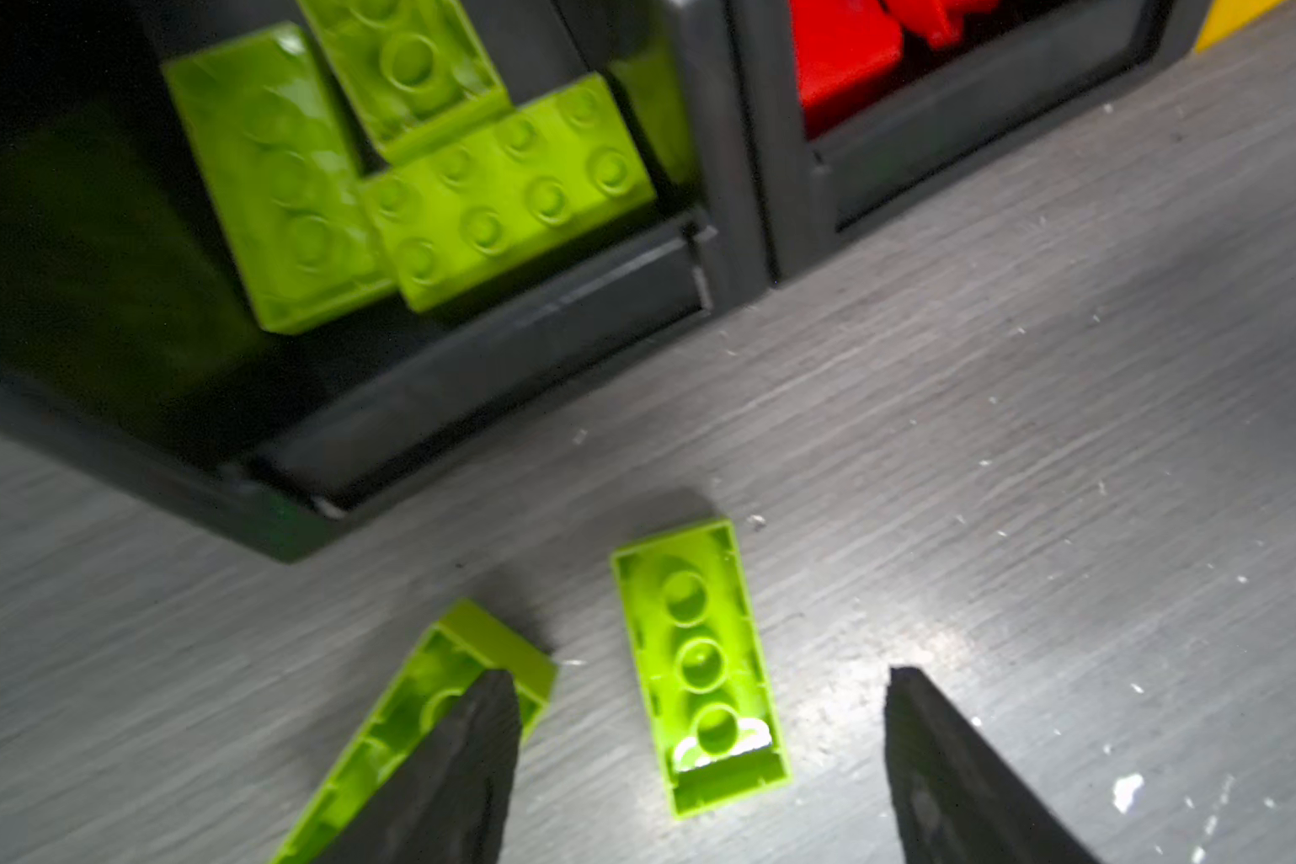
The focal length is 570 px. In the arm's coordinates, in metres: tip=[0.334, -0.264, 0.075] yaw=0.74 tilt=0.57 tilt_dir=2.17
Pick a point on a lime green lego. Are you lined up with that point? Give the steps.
Lime green lego: pixel (694, 638)
Where the gripper would land: (673, 618)
Offset right in the picture ≈ 0.005 m
Offset up in the picture ≈ -0.005 m
Picture right, in the arm's axes = (cos(yaw), sin(yaw)) = (cos(0.74), sin(0.74)) = (0.738, 0.674)
Picture up, in the arm's axes = (-sin(yaw), cos(yaw)) = (-0.674, 0.738)
Move = offset right × picture right + offset up × picture up = 0.005 × (0.738, 0.674) + (-0.005) × (-0.674, 0.738) = (0.007, 0.000) m
New position = tip + move = (0.334, -0.264) + (0.007, 0.000) = (0.341, -0.264) m
Length of the move = √(0.007² + 0.000²) = 0.007 m
Lined up (within 0.02 m)? 0.007 < 0.02, so yes
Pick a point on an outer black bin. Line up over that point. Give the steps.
Outer black bin: pixel (54, 294)
Where the gripper would land: (673, 618)
Offset right in the picture ≈ -0.108 m
Offset up in the picture ≈ 0.064 m
Picture right, in the arm's axes = (cos(yaw), sin(yaw)) = (cos(0.74), sin(0.74)) = (0.738, 0.674)
Picture up, in the arm's axes = (-sin(yaw), cos(yaw)) = (-0.674, 0.738)
Move = offset right × picture right + offset up × picture up = -0.108 × (0.738, 0.674) + 0.064 × (-0.674, 0.738) = (-0.123, -0.026) m
New position = tip + move = (0.334, -0.264) + (-0.123, -0.026) = (0.211, -0.290) m
Length of the move = √((-0.123)² + (-0.026)²) = 0.126 m
Lined up before moving (within 0.02 m)? 0.126 ≥ 0.02, so no
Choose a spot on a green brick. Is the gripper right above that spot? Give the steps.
Green brick: pixel (250, 94)
Where the gripper would land: (673, 618)
Offset right in the picture ≈ -0.103 m
Offset up in the picture ≈ 0.120 m
Picture right, in the arm's axes = (cos(yaw), sin(yaw)) = (cos(0.74), sin(0.74)) = (0.738, 0.674)
Picture up, in the arm's axes = (-sin(yaw), cos(yaw)) = (-0.674, 0.738)
Move = offset right × picture right + offset up × picture up = -0.103 × (0.738, 0.674) + 0.120 × (-0.674, 0.738) = (-0.157, 0.019) m
New position = tip + move = (0.334, -0.264) + (-0.157, 0.019) = (0.177, -0.245) m
Length of the move = √((-0.157)² + 0.019²) = 0.158 m
Lined up (within 0.02 m)? 0.158 ≥ 0.02, so no
